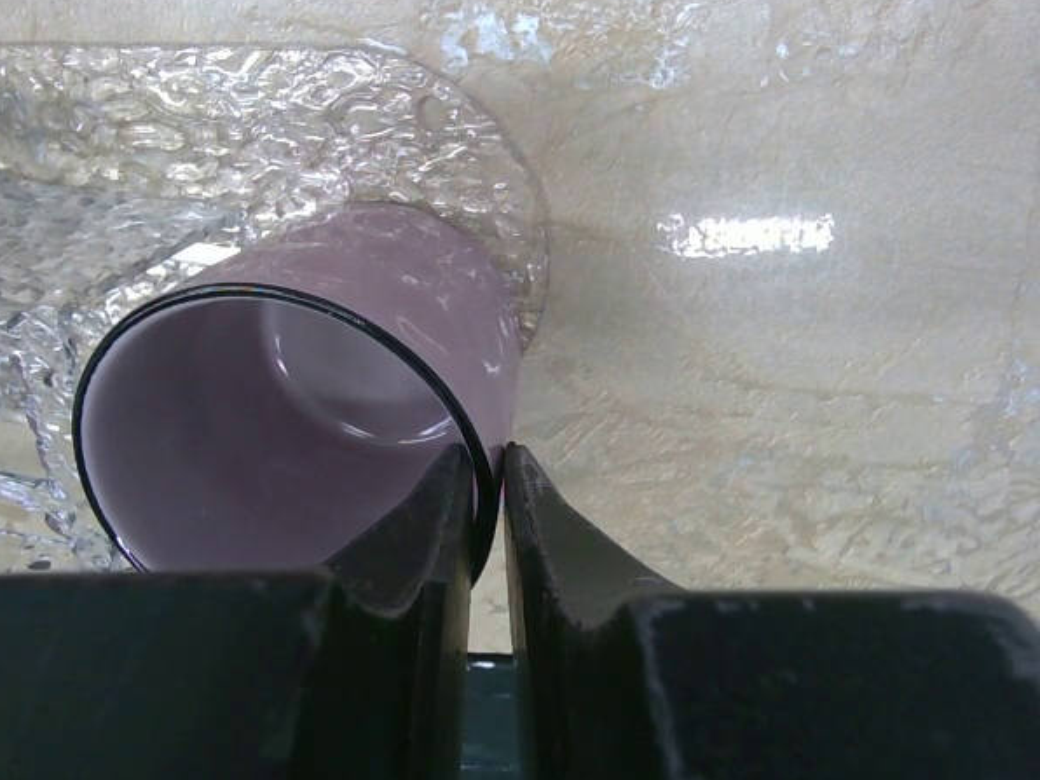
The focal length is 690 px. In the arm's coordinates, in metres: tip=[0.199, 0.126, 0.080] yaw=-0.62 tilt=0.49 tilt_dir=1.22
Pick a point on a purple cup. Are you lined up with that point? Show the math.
Purple cup: pixel (274, 402)
Spot straight below the gripper: (489, 459)
Gap right in the picture: about -0.067 m
Gap up in the picture: about -0.009 m (measured parallel to the ground, though from here the point appears above the landing spot)
Picture right, in the arm's axes = (cos(yaw), sin(yaw)) = (cos(-0.62), sin(-0.62)) = (0.814, -0.581)
Picture up, in the arm's axes = (-sin(yaw), cos(yaw)) = (0.581, 0.814)
Move = gap right * picture right + gap up * picture up = -0.067 * (0.814, -0.581) + (-0.009) * (0.581, 0.814) = (-0.060, 0.032) m
Goal = tip + move = (0.199, 0.126) + (-0.060, 0.032) = (0.139, 0.158) m
Length of the move = sqrt((-0.060)^2 + 0.032^2) = 0.068 m
Lined up (within 0.02 m)? 0.068 >= 0.02, so no
